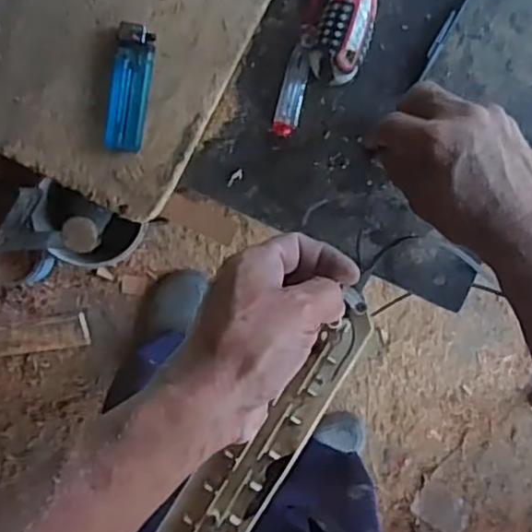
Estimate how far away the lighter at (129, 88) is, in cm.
41.6
